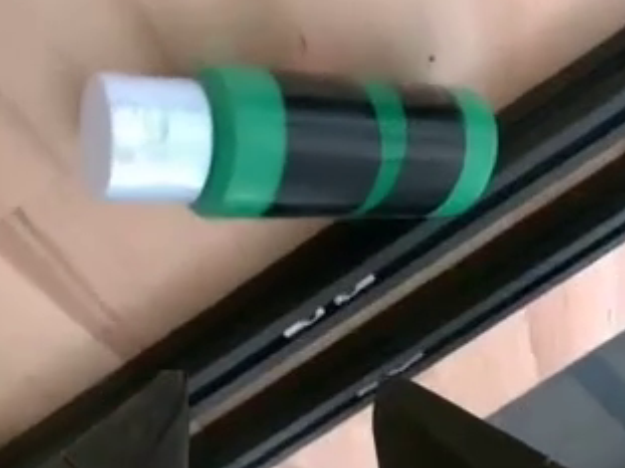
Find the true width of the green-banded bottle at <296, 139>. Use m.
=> about 0.031 metres
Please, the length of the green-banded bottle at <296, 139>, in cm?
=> about 10.2 centimetres
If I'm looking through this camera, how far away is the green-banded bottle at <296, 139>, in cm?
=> about 13.8 centimetres
